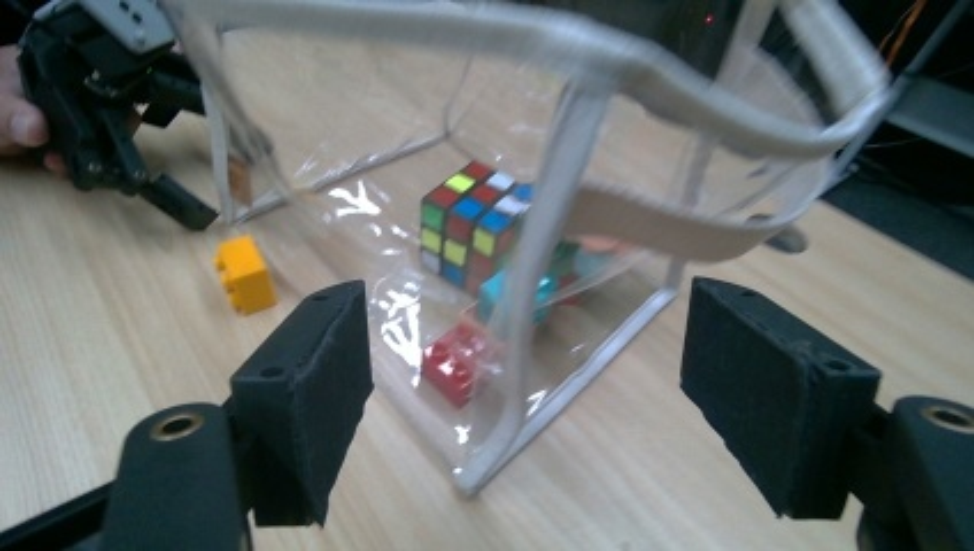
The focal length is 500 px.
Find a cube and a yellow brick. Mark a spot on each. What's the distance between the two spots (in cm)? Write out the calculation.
Cube: at (469, 223), depth ≈ 28.5 cm
Yellow brick: at (246, 274), depth ≈ 27.1 cm
Gap in the image plane ≈ 12.4 cm
Depth gap = 28.5 - 27.1 = 1.4 cm
Straight-line distance = √(gap in the image plane² + depth gap²) = √(12.4² + 1.4²) = 12.5 cm
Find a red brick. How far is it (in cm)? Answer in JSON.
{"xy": [453, 359], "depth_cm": 26.4}
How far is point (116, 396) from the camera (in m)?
0.25
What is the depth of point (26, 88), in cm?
28.4
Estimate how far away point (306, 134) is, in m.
0.42
